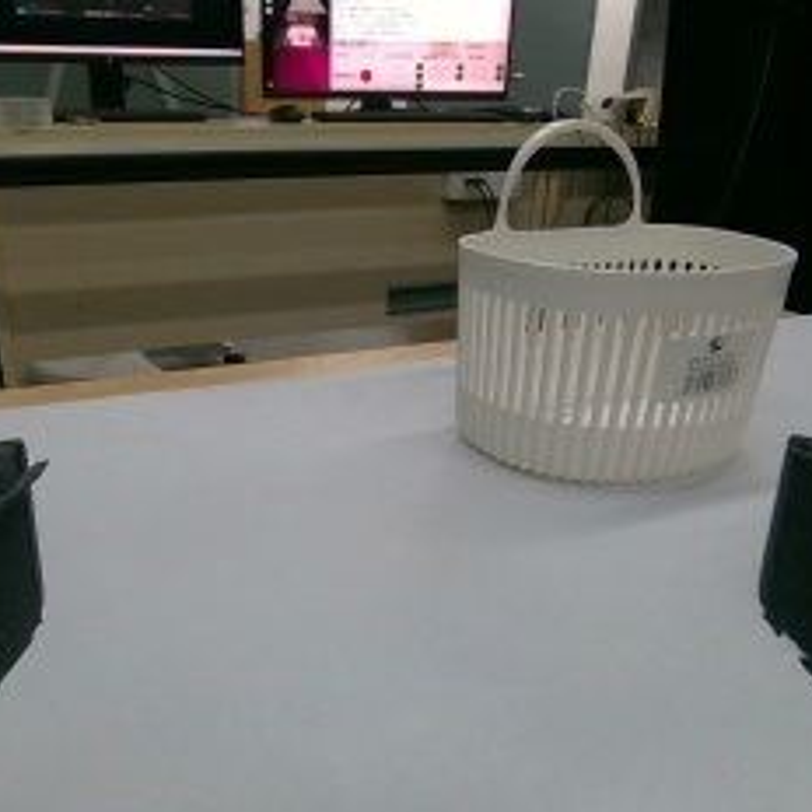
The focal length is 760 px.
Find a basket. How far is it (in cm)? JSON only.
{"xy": [614, 351], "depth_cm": 32.2}
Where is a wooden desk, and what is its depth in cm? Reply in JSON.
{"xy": [239, 229], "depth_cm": 148.1}
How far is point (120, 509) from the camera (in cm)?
33.0
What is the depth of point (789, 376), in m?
0.494
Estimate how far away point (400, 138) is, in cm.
151.8
